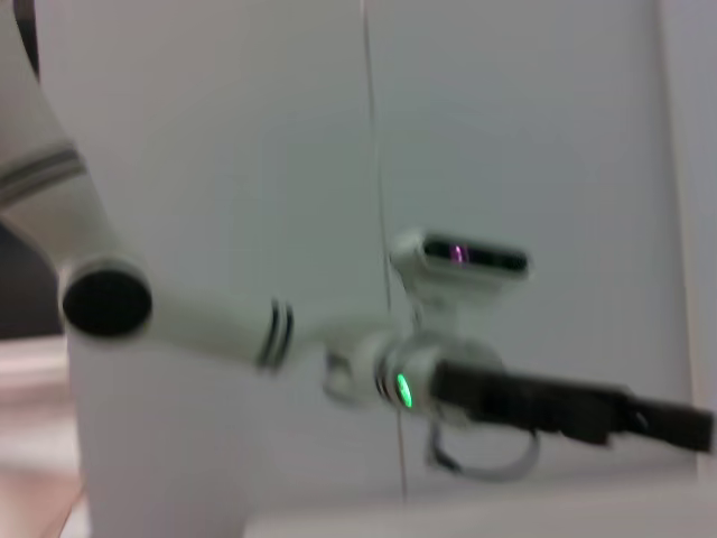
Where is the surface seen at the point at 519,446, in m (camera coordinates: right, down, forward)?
(0.192, 0.220, 0.854)

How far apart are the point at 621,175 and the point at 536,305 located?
204 mm

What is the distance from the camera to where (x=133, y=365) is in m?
0.816

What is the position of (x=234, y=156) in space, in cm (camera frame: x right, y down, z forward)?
(-16.0, -14.0, 83.1)

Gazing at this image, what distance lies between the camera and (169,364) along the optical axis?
2.689 ft

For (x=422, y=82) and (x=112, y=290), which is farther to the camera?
(x=422, y=82)

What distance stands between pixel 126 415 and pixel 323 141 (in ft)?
1.334

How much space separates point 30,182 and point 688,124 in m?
0.754

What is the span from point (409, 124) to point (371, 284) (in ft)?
0.678

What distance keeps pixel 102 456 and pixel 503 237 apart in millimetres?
556

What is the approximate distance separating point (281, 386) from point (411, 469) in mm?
191

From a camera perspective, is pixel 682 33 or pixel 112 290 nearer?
pixel 112 290

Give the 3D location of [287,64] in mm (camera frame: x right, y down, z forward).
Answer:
(-97, -255, 840)

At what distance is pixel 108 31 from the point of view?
2.680ft

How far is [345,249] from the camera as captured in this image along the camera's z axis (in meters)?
0.842

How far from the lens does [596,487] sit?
86.1cm

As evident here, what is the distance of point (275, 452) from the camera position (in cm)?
82.9

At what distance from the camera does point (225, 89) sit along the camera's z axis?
2.727 feet

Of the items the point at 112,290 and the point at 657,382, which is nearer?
the point at 112,290

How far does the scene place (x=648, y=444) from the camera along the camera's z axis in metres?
0.871

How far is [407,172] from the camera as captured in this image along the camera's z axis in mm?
855
